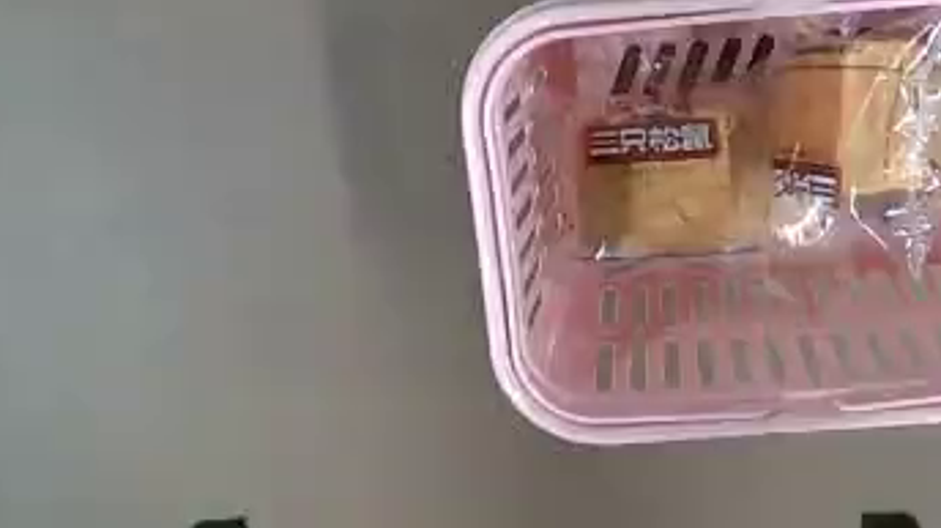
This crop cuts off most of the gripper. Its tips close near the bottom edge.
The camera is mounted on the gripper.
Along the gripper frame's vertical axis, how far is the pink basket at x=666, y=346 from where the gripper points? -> Down: 8.5 cm.
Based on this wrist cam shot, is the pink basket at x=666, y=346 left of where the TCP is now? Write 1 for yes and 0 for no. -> 0
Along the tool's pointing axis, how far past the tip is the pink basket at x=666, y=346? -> 36.8 cm.
